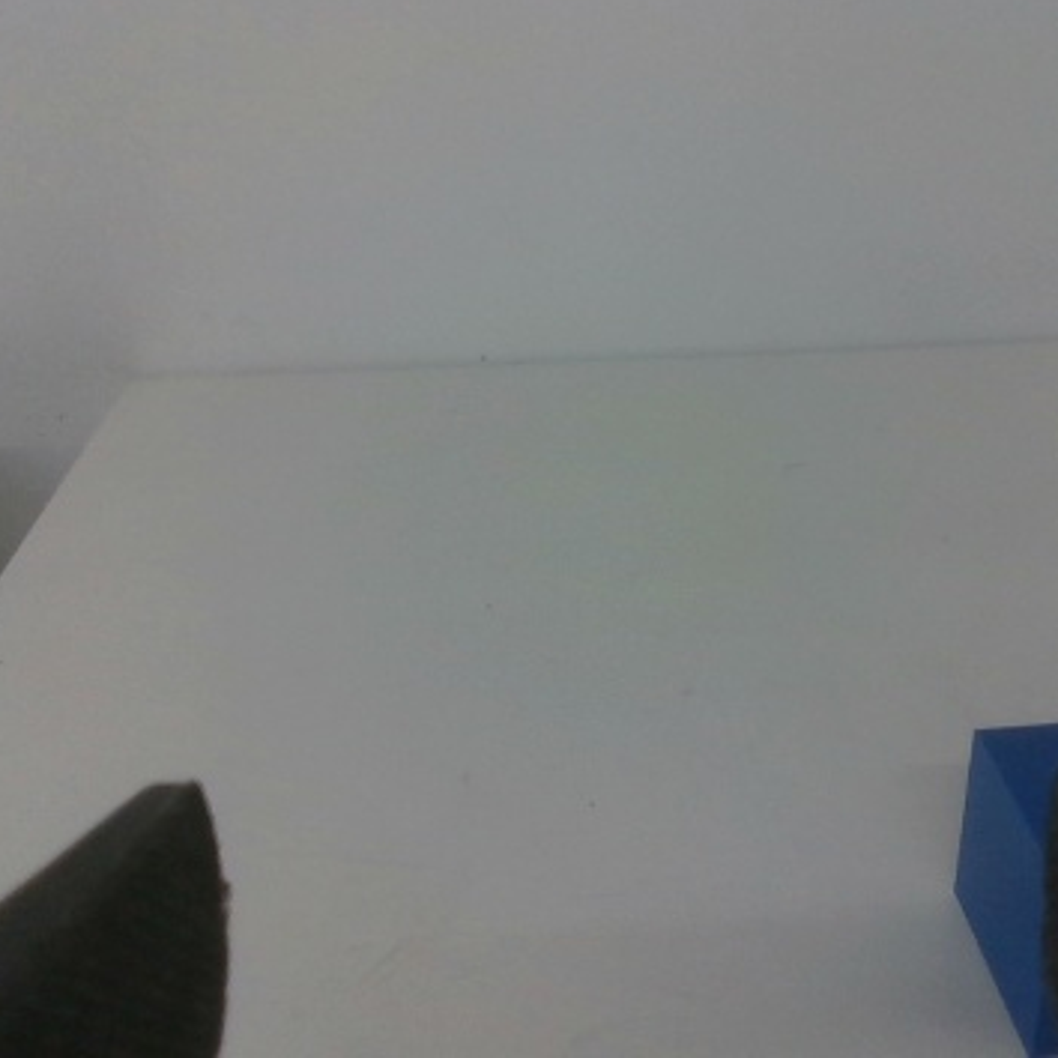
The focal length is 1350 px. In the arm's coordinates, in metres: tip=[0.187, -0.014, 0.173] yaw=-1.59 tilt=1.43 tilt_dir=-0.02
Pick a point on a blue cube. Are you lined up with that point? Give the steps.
Blue cube: pixel (1011, 862)
Spot straight below the gripper: below the picture
Gap right in the picture ≈ 0.084 m
Gap up in the picture ≈ 0.133 m
Picture right, in the arm's axes = (cos(yaw), sin(yaw)) = (cos(-1.59), sin(-1.59)) = (-0.019, -1.000)
Picture up, in the arm's axes = (-sin(yaw), cos(yaw)) = (1.000, -0.019)
Move = gap right · picture right + gap up · picture up = 0.084 · (-0.019, -1.000) + 0.133 · (1.000, -0.019) = (0.131, -0.087) m
Target = tip + move = (0.187, -0.014) + (0.131, -0.087) = (0.318, -0.101) m
Distance to move = √(0.131² + (-0.087)²) = 0.157 m
Lined up (within 0.02 m)? 0.157 ≥ 0.02, so no
